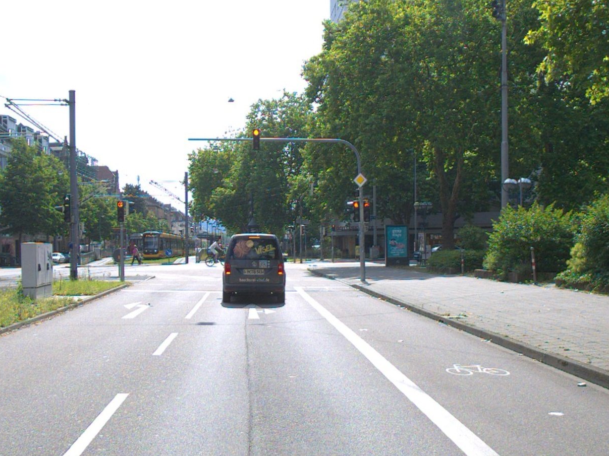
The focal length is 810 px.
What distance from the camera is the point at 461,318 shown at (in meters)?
16.3

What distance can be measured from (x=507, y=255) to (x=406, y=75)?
17.7 metres

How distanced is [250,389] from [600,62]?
10898 mm

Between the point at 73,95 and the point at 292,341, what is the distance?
23.0 metres

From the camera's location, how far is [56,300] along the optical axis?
1998cm

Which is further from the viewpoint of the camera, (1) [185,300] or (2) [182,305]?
(1) [185,300]

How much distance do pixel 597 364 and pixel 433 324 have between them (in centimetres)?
631

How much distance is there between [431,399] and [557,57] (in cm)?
1058

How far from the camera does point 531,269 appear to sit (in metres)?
27.2

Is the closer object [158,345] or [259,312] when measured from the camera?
[158,345]

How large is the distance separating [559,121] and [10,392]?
4330cm

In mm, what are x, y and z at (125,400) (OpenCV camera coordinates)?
(-1788, 1647, 8029)

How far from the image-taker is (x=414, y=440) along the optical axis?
6.67 metres

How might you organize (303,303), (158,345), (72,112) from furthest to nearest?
(72,112) → (303,303) → (158,345)

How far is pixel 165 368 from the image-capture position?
407 inches

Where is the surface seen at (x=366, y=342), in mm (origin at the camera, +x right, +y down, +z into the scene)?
(990, 1766, 13175)

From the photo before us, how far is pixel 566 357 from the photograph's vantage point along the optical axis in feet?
35.2

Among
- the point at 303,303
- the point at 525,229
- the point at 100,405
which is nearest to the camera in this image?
the point at 100,405

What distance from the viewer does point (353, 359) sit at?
11319 millimetres

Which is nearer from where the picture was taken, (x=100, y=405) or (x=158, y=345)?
(x=100, y=405)

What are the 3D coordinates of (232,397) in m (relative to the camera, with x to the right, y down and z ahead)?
(-0.73, 1.66, 8.26)

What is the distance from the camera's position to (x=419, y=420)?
7476mm

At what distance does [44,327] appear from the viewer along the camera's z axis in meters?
15.4
